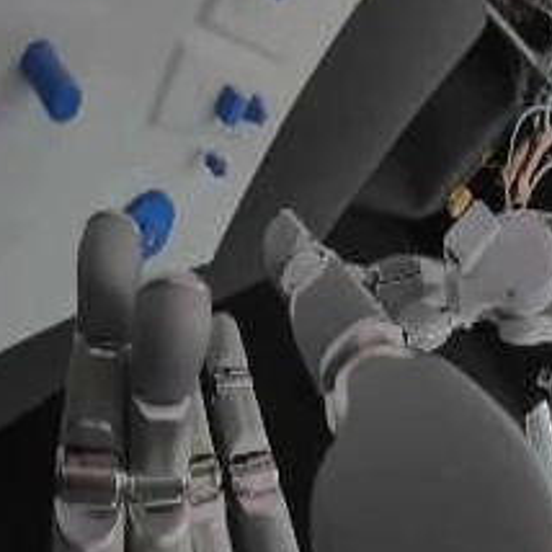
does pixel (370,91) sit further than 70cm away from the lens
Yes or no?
no

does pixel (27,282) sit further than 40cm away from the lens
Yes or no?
no

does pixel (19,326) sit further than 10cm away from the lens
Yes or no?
yes

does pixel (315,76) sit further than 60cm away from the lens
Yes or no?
no

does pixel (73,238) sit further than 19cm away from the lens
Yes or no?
yes

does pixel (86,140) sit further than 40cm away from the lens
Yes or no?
no

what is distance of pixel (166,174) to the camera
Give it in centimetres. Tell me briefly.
Somewhere near 30.0cm.

